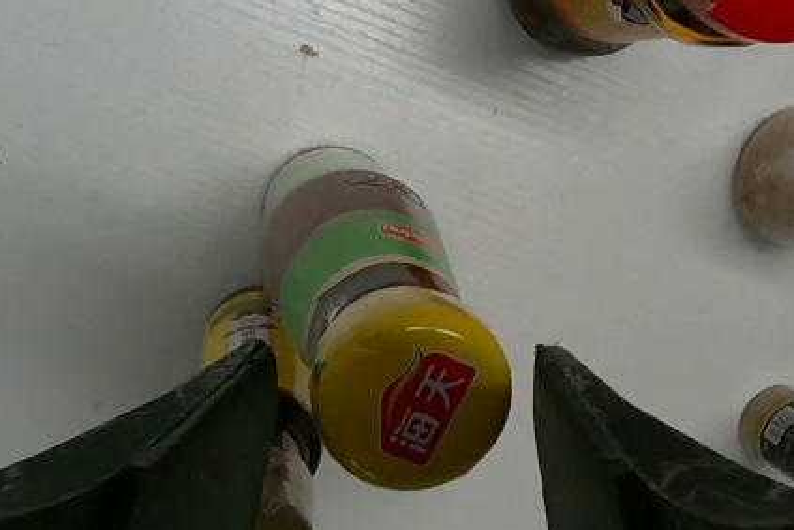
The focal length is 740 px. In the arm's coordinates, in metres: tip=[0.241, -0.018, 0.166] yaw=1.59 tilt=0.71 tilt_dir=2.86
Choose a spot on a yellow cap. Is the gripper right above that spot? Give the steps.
Yellow cap: pixel (412, 373)
Going straight down, the gripper lands at: (402, 358)
Offset right in the picture ≈ -0.003 m
Offset up in the picture ≈ 0.006 m, after correcting for the viewing angle (in raw pixels, the point is below the landing spot)
Picture right, in the arm's axes = (cos(yaw), sin(yaw)) = (cos(1.59), sin(1.59)) = (-0.019, 1.000)
Picture up, in the arm's axes = (-sin(yaw), cos(yaw)) = (-1.000, -0.019)
Move = offset right × picture right + offset up × picture up = -0.003 × (-0.019, 1.000) + 0.006 × (-1.000, -0.019) = (-0.006, -0.003) m
Goal = tip + move = (0.241, -0.018) + (-0.006, -0.003) = (0.235, -0.021) m
Length of the move = √((-0.006)² + (-0.003)²) = 0.007 m
Lined up (within 0.02 m)? 0.007 < 0.02, so yes
